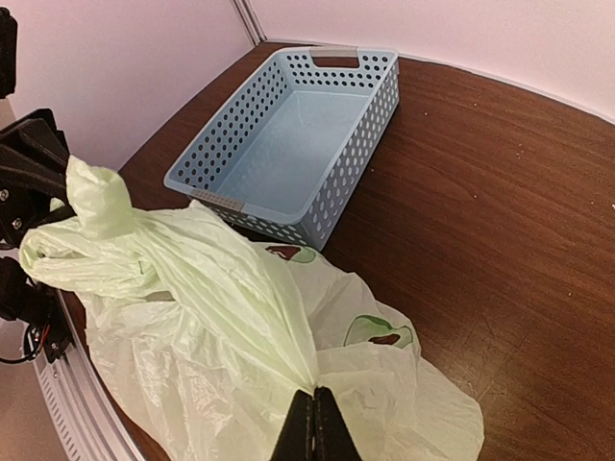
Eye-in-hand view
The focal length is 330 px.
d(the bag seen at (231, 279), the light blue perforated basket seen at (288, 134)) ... 392 millimetres
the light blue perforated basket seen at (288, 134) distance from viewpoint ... 471 millimetres
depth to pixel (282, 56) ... 474 millimetres
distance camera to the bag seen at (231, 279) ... 112 millimetres
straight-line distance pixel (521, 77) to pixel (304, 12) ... 460 millimetres
